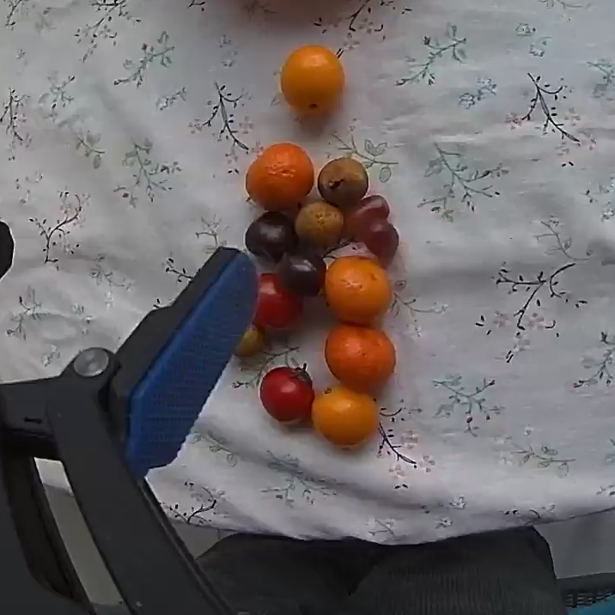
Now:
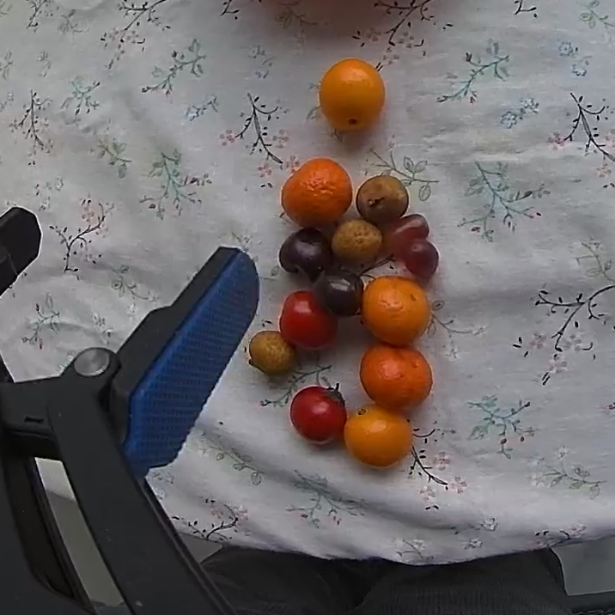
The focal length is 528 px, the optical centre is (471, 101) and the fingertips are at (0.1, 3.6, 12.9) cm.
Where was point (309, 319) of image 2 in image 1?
[275, 301]
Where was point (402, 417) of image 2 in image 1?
[367, 395]
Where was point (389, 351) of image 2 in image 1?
[352, 330]
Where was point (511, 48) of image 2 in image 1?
[469, 30]
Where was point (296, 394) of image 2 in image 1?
[266, 375]
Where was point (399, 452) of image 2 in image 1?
[366, 430]
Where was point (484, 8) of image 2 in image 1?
out of view
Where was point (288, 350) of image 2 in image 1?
[256, 332]
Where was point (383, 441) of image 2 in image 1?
[349, 419]
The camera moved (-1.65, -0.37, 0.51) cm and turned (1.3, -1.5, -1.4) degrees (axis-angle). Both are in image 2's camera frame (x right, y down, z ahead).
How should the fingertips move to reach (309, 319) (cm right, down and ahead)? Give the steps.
Match in image 1: (275, 301)
Lens distortion: too large to triangulate
Depth by eye ≈ 24.7 cm
Right of the camera ≈ -8.3 cm
Down from the camera ≈ 11.3 cm
Offset = (right, down, depth) − fingertips = (-8.3, 11.3, 24.7) − (0.1, 3.6, 12.9) = (-8.4, 7.7, 11.8) cm
Would the fingertips close on that exact spot? no
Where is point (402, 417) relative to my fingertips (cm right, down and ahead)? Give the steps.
Match in image 1: (367, 395)
Lens distortion: too large to triangulate
Depth by eye ≈ 23.9 cm
Right of the camera ≈ -3.6 cm
Down from the camera ≈ 16.5 cm
Offset = (right, down, depth) − fingertips = (-3.6, 16.5, 23.9) − (0.1, 3.6, 12.9) = (-3.7, 12.9, 11.0) cm
Would the fingertips close on that exact spot? no
